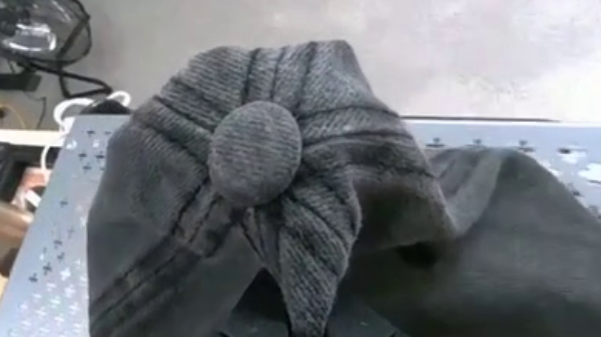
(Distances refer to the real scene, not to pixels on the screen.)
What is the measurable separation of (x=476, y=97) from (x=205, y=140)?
133.5cm

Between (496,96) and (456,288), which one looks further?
(496,96)

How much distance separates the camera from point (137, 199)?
11.4 centimetres

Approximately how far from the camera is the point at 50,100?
6.758 feet

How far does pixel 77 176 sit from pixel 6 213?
20.3 cm

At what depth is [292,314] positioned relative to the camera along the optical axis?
0.263ft

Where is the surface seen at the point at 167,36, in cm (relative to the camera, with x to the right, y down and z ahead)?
(-52.5, -51.8, 194.9)

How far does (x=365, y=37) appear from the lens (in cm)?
156.2

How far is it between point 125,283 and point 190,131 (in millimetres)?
43

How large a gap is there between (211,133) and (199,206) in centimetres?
1.6

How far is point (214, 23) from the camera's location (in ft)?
6.123

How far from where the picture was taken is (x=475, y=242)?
0.432 feet

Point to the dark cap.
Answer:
(364,234)

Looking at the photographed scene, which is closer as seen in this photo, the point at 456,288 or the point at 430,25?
the point at 456,288

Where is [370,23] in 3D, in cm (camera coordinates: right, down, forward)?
(20.8, -43.8, 158.0)

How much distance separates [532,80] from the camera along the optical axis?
1308 millimetres

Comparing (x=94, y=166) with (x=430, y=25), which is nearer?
(x=94, y=166)

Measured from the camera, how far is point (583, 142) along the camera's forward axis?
0.653 ft
